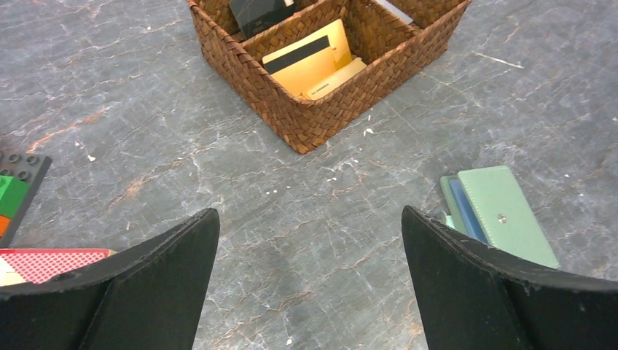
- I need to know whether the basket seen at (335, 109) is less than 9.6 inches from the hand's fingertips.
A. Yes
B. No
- A.
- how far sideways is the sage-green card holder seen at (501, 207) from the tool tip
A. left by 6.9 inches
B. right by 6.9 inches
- B.
